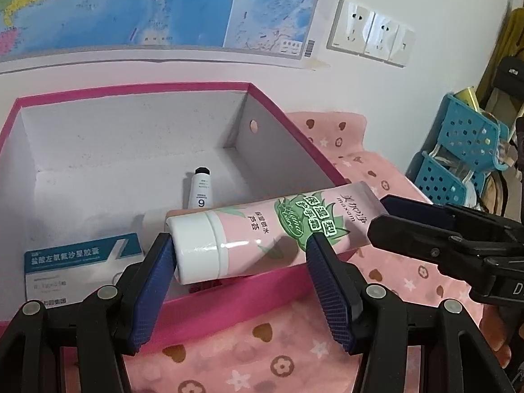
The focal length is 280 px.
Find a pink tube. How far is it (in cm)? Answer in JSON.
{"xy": [264, 233], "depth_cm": 12.5}
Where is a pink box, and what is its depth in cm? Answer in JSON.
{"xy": [233, 305], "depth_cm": 16.6}
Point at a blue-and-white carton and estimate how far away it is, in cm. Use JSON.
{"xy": [84, 260], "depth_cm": 20.5}
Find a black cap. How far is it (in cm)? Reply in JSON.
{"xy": [202, 171], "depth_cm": 32.2}
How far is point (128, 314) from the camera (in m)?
0.067
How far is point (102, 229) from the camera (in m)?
0.254
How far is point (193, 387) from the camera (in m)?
0.163
